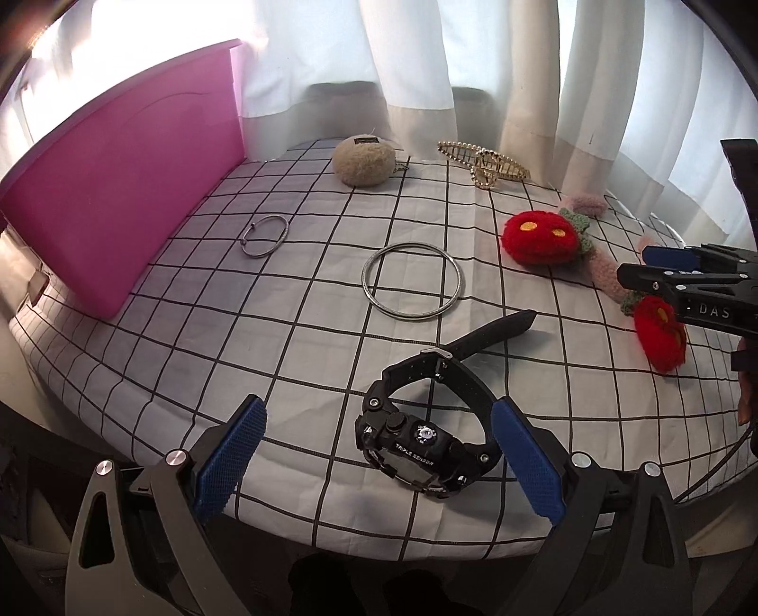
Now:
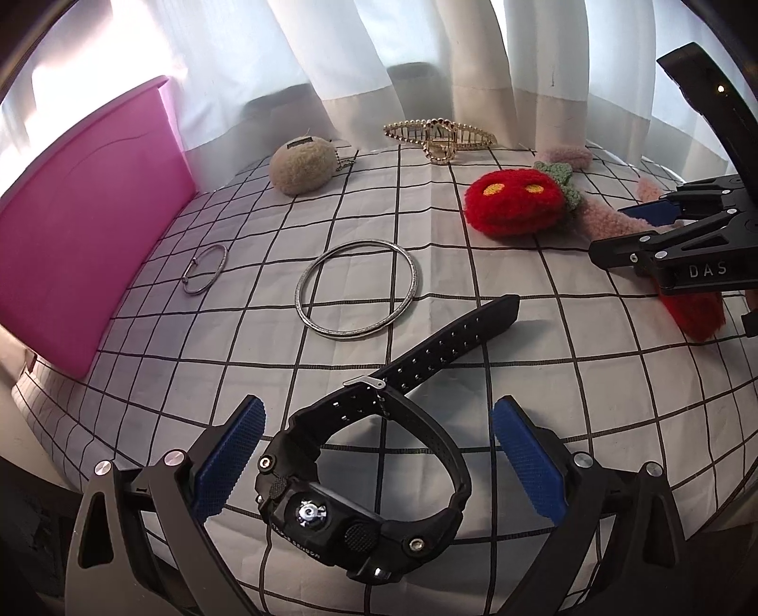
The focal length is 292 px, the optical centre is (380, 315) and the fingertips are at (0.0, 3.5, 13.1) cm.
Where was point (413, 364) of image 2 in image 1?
[464, 346]
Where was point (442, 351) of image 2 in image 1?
[480, 341]
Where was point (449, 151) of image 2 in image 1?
[491, 179]
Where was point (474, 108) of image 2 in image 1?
[519, 146]
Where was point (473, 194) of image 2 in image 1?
[512, 227]
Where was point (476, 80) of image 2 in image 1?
[528, 124]
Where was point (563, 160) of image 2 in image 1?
[583, 208]
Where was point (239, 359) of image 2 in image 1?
[307, 321]
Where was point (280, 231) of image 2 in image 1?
[342, 216]
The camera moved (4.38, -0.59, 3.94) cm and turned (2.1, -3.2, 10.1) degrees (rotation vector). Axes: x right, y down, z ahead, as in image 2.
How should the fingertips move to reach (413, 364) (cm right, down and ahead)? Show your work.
Same point in image 1: (464, 346)
Lens distortion: small
Corrected for the turn = (464, 346) rotated by (-2.1, 3.2, -10.1) degrees = (487, 340)
Parallax in x = 487 - 413 = 74 px
Pixels from centre = 487 - 380 = 107 px
Depth = (focal length * move right - pixels from centre * move ahead) / parallax = (292 * 4.38 - 107 * 3.94) / 74 = (1278.96 - 421.58) / 74 = 857.38 / 74 = 11.6 cm
Right of the camera = (x - centre x) * depth / focal length = (413 - 380) * 11.6 / 292 = 1.3 cm
Down from the camera = (y - centre y) * depth / focal length = (364 - 315) * 11.6 / 292 = 1.9 cm
From the fingertips = (right, down, depth) - fingertips = (1.3, 1.9, 11.6) - (0.0, 3.5, 13.1) = (1.3, -1.6, -1.5) cm
Is that point where the fingertips would close? no
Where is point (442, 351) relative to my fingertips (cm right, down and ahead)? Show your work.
Same point in image 1: (480, 341)
Lens distortion: too large to triangulate
Depth by eye: about 11.8 cm
Right of the camera = (x - centre x) * depth / focal length = (442 - 380) * 11.8 / 292 = 2.5 cm
Down from the camera = (y - centre y) * depth / focal length = (351 - 315) * 11.8 / 292 = 1.5 cm
From the fingertips = (right, down, depth) - fingertips = (2.5, 1.5, 11.8) - (0.0, 3.5, 13.1) = (2.5, -2.0, -1.3) cm
Is that point where the fingertips would close? no
